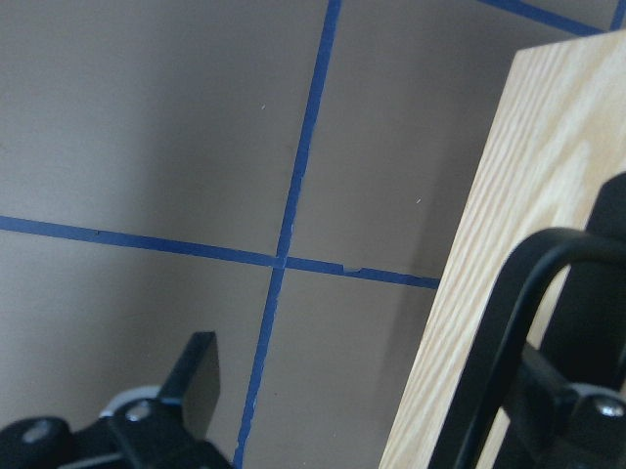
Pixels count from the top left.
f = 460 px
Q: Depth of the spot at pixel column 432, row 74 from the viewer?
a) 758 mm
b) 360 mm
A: b
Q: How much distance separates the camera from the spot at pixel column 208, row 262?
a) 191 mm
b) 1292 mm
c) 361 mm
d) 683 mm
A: c
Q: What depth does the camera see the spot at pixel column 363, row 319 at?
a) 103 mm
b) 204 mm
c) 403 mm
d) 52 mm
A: c
